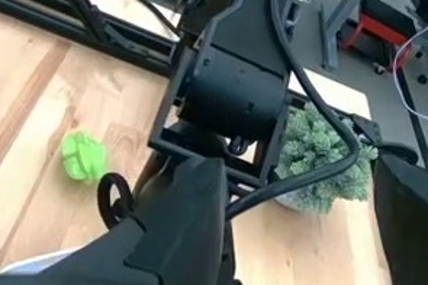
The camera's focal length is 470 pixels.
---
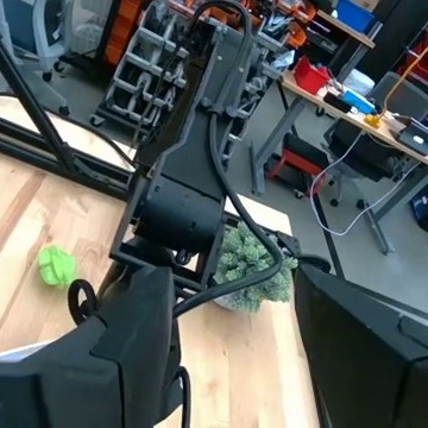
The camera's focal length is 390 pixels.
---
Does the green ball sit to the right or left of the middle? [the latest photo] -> Left.
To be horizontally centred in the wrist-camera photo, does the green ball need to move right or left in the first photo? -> Right.
